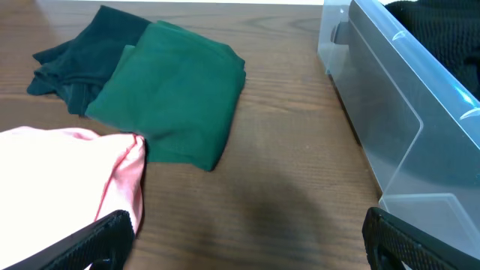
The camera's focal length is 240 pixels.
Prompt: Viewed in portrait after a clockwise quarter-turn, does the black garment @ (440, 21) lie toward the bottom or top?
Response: bottom

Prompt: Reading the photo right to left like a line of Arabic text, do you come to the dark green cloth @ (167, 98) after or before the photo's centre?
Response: after

